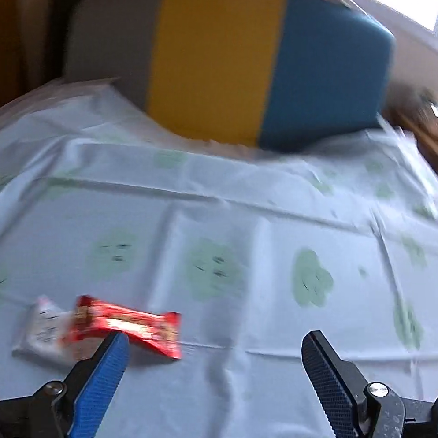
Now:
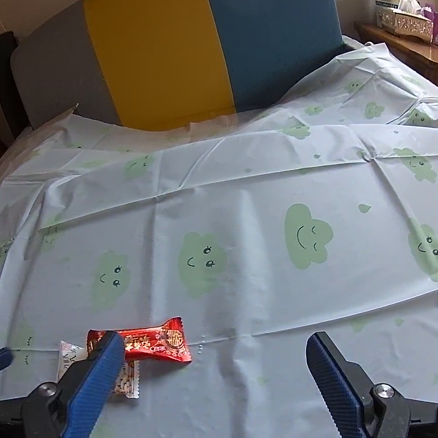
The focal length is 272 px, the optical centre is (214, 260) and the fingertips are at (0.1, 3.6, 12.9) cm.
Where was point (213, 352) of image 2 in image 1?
[203, 357]
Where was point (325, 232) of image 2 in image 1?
[327, 282]
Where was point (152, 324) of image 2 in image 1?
[148, 310]
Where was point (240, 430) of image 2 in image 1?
out of view
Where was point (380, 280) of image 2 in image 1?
[363, 337]
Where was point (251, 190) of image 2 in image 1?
[271, 221]
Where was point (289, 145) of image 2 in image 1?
[312, 195]
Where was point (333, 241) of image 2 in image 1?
[332, 291]
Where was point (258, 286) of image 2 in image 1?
[260, 308]
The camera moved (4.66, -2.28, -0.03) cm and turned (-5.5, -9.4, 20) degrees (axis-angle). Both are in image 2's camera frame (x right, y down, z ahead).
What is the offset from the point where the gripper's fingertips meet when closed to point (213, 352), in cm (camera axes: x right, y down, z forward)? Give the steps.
Match in image 1: (203, 357)
Lens distortion: small
Without the rotation = (203, 357) rotated by (5.5, 9.4, -20) degrees = (276, 321)
Parallax in x = 276 − 213 = 63 px
Pixels from centre = 276 − 214 = 62 px
Depth = (focal length × move right − pixels from centre × move ahead) ÷ parallax = (272 × 4.66 − 62 × (-0.03)) ÷ 63 = (1267.52 − (-1.86)) ÷ 63 = 1269.38 ÷ 63 = 20.1 cm
Right of the camera ≈ -0.1 cm
Down from the camera ≈ 7.2 cm
Offset = (right, down, depth) − fingertips = (-0.1, 7.2, 20.1) − (0.1, 3.6, 12.9) = (-0.2, 3.6, 7.2) cm
If I closed now, would that point be between the fingertips? no
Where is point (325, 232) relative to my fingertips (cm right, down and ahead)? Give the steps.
Match in image 1: (327, 282)
Lens distortion: small
Without the rotation = (327, 282) rotated by (5.5, 9.4, -20) degrees = (380, 205)
Parallax in x = 380 − 325 = 55 px
Pixels from centre = 380 − 214 = 166 px
Depth = (focal length × move right − pixels from centre × move ahead) ÷ parallax = (272 × 4.66 − 166 × (-0.03)) ÷ 55 = (1267.52 − (-4.98)) ÷ 55 = 1272.5 ÷ 55 = 23.1 cm
Right of the camera ≈ 10.1 cm
Down from the camera ≈ -2.5 cm
Offset = (right, down, depth) − fingertips = (10.1, -2.5, 23.1) − (0.1, 3.6, 12.9) = (10.0, -6.1, 10.2) cm
If I closed now, would that point be between the fingertips? no
